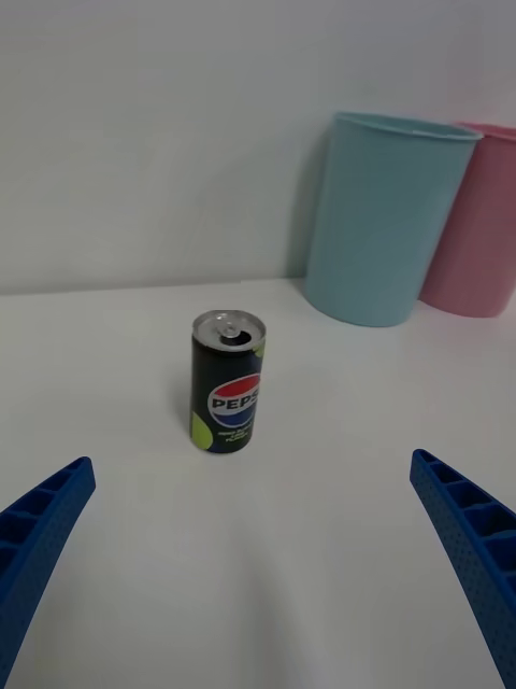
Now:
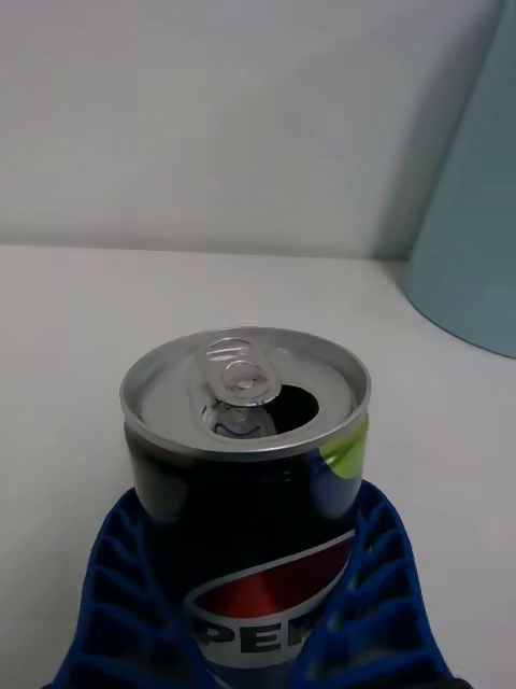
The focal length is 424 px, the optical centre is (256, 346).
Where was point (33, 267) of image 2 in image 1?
[73, 303]
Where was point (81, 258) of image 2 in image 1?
[100, 295]
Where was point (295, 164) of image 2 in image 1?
[227, 225]
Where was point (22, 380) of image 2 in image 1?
[94, 361]
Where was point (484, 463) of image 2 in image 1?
[340, 374]
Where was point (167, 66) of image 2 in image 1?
[146, 179]
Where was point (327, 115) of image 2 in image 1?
[243, 196]
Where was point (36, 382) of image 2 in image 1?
[101, 362]
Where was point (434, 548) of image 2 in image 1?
[312, 407]
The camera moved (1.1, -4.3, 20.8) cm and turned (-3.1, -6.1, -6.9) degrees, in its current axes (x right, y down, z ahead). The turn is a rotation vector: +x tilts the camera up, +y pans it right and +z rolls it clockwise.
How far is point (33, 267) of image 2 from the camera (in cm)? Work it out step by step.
Match in image 1: (73, 303)
Lens distortion: small
Without the rotation = (73, 303) rotated by (3.1, 6.1, 6.9) degrees = (131, 263)
Disparity in x = 131 - 33 = 98 px
Pixels from centre = 131 - 256 = -125 px
Depth = (focal length · move right - pixels from centre · move ahead) / disparity = (424 · 1.1 - (-125) · 20.8) / 98 = (466.4 - (-2600)) / 98 = 3066.4 / 98 = 31.3 cm
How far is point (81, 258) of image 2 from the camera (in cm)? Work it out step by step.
Match in image 1: (100, 295)
Lens distortion: small
Without the rotation = (100, 295) rotated by (3.1, 6.1, 6.9) degrees = (157, 258)
Disparity in x = 157 - 81 = 76 px
Pixels from centre = 157 - 256 = -99 px
Depth = (focal length · move right - pixels from centre · move ahead) / disparity = (424 · 1.1 - (-99) · 20.8) / 76 = (466.4 - (-2059.2)) / 76 = 2525.6 / 76 = 33.2 cm
